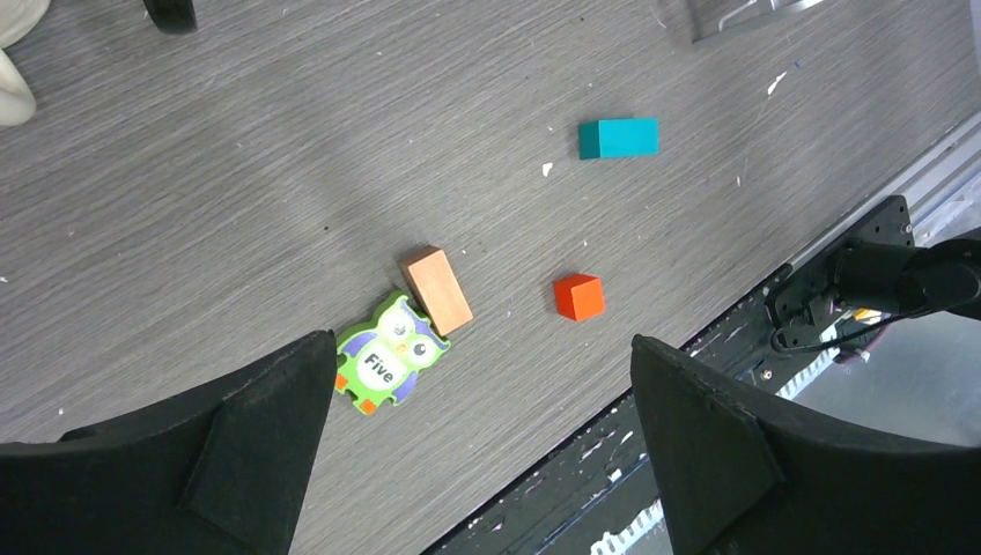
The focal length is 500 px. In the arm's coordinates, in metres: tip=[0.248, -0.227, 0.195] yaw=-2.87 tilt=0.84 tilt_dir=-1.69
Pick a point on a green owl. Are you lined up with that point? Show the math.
Green owl: at (393, 346)
Where the gripper would land, going straight down: (372, 278)
Offset right in the picture ~ 0.008 m
Offset up in the picture ~ -0.041 m
Picture right, in the arm's axes = (cos(yaw), sin(yaw)) = (cos(-2.87), sin(-2.87)) = (-0.963, -0.268)
Picture up, in the arm's axes = (-sin(yaw), cos(yaw)) = (0.268, -0.963)
Move = offset right * picture right + offset up * picture up = 0.008 * (-0.963, -0.268) + (-0.041) * (0.268, -0.963) = (-0.019, 0.037) m
New position = tip + move = (0.248, -0.227) + (-0.019, 0.037) = (0.229, -0.190) m
Length of the move = sqrt((-0.019)**2 + 0.037**2) = 0.042 m
Lined up (within 0.02 m)? 0.042 >= 0.02, so no
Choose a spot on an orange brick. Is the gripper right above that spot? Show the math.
Orange brick: at (581, 303)
Where the gripper would land, going straight down: (372, 278)
Offset right in the picture ~ 0.138 m
Offset up in the picture ~ -0.021 m
Picture right, in the arm's axes = (cos(yaw), sin(yaw)) = (cos(-2.87), sin(-2.87)) = (-0.963, -0.268)
Picture up, in the arm's axes = (-sin(yaw), cos(yaw)) = (0.268, -0.963)
Move = offset right * picture right + offset up * picture up = 0.138 * (-0.963, -0.268) + (-0.021) * (0.268, -0.963) = (-0.139, -0.017) m
New position = tip + move = (0.248, -0.227) + (-0.139, -0.017) = (0.109, -0.244) m
Length of the move = sqrt((-0.139)**2 + (-0.017)**2) = 0.140 m
Lined up (within 0.02 m)? 0.140 >= 0.02, so no
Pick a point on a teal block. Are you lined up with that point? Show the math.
Teal block: at (611, 138)
Where the gripper would land, going straight down: (372, 278)
Offset right in the picture ~ 0.156 m
Offset up in the picture ~ 0.091 m
Picture right, in the arm's axes = (cos(yaw), sin(yaw)) = (cos(-2.87), sin(-2.87)) = (-0.963, -0.268)
Picture up, in the arm's axes = (-sin(yaw), cos(yaw)) = (0.268, -0.963)
Move = offset right * picture right + offset up * picture up = 0.156 * (-0.963, -0.268) + 0.091 * (0.268, -0.963) = (-0.126, -0.129) m
New position = tip + move = (0.248, -0.227) + (-0.126, -0.129) = (0.122, -0.356) m
Length of the move = sqrt((-0.126)**2 + (-0.129)**2) = 0.180 m
Lined up (within 0.02 m)? 0.180 >= 0.02, so no
